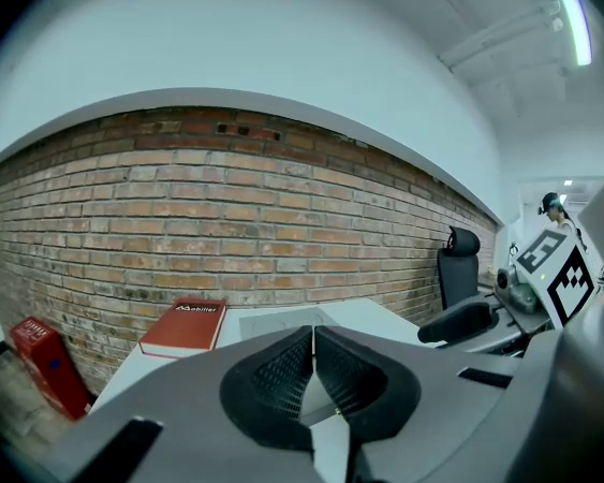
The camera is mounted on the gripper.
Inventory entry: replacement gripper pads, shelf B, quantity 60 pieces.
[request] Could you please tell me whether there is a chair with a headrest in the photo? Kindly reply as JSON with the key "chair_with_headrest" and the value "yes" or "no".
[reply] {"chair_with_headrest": "yes"}
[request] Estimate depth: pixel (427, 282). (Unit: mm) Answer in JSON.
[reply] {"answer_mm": 830}
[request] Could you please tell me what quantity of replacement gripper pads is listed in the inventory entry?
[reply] The entry lists 60 pieces.
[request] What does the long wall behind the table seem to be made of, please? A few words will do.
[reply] Bricks with mortar
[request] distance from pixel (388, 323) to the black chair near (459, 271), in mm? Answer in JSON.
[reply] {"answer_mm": 652}
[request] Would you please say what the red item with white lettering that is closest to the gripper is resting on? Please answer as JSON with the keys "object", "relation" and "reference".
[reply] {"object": "red item with white lettering", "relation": "on", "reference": "white table"}
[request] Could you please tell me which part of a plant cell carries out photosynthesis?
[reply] The chloroplast
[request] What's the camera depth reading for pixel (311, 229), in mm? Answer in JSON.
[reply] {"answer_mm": 580}
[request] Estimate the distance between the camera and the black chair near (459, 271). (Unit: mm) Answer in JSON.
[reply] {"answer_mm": 676}
